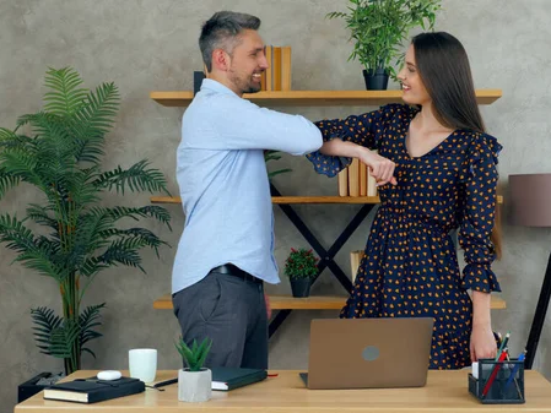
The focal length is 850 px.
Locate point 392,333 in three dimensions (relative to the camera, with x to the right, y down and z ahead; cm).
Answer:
(29, 31, 209)

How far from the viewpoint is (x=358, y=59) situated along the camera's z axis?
4.50 m

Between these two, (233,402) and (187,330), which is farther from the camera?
(187,330)

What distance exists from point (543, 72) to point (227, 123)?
2504 mm

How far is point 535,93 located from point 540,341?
1333mm

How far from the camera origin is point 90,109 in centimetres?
436

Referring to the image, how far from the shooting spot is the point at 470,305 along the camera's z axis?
271 cm

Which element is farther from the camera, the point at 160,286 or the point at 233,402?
the point at 160,286

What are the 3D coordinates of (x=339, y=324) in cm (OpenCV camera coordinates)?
(15, 29, 207)

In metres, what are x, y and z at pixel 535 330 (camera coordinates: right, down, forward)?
(1.30, 0.62, 4.22)

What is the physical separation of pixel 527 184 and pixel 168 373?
2363 mm

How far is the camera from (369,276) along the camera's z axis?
278cm

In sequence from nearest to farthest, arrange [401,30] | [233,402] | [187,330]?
[233,402]
[187,330]
[401,30]

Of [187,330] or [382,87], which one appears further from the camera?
[382,87]

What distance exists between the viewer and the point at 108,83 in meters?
4.70

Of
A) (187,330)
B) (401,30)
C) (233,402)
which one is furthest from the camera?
(401,30)

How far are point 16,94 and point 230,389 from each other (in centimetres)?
312

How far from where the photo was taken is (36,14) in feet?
15.6

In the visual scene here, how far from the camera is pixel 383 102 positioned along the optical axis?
4389 mm

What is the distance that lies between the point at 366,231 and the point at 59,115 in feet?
5.64

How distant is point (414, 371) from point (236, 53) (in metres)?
1.22

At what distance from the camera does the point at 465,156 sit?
268 cm

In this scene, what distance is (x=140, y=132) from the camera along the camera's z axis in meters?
4.71
